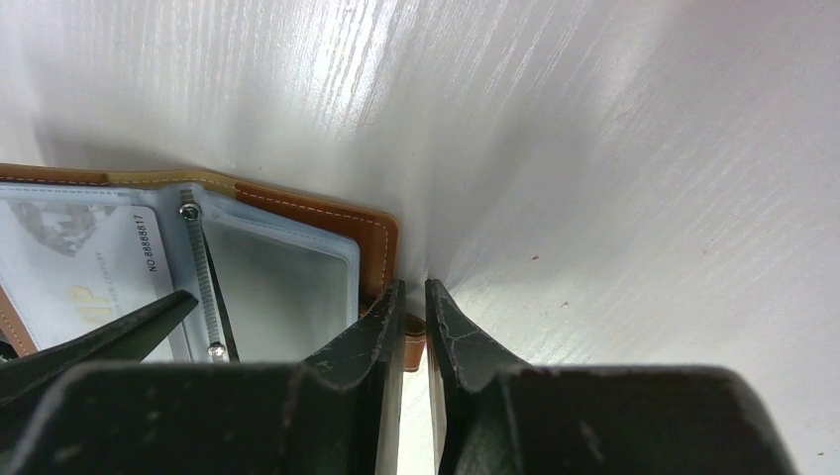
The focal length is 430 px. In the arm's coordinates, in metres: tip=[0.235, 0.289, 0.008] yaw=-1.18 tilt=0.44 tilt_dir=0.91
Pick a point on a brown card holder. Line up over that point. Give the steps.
Brown card holder: at (368, 227)
Going straight down, the gripper lands at: (414, 285)
Offset right in the picture: about -0.014 m
Offset up in the picture: about 0.023 m
Picture right, in the arm's axes = (cos(yaw), sin(yaw)) = (cos(-1.18), sin(-1.18)) = (0.381, -0.925)
Picture up, in the arm's axes = (-sin(yaw), cos(yaw)) = (0.925, 0.381)
Move = offset right * picture right + offset up * picture up = -0.014 * (0.381, -0.925) + 0.023 * (0.925, 0.381) = (0.016, 0.022) m
New position = tip + move = (0.235, 0.289) + (0.016, 0.022) = (0.251, 0.311) m
Distance to move = sqrt(0.016^2 + 0.022^2) = 0.027 m
Lined up before moving (within 0.02 m)? 0.027 >= 0.02, so no
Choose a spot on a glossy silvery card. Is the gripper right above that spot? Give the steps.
Glossy silvery card: at (82, 256)
Going straight down, the gripper lands at: (414, 285)
Offset right in the picture: about -0.117 m
Offset up in the picture: about 0.008 m
Picture right, in the arm's axes = (cos(yaw), sin(yaw)) = (cos(-1.18), sin(-1.18)) = (0.381, -0.925)
Picture up, in the arm's axes = (-sin(yaw), cos(yaw)) = (0.925, 0.381)
Move = offset right * picture right + offset up * picture up = -0.117 * (0.381, -0.925) + 0.008 * (0.925, 0.381) = (-0.037, 0.111) m
New position = tip + move = (0.235, 0.289) + (-0.037, 0.111) = (0.198, 0.400) m
Distance to move = sqrt((-0.037)^2 + 0.111^2) = 0.117 m
Lined up (within 0.02 m)? 0.117 >= 0.02, so no
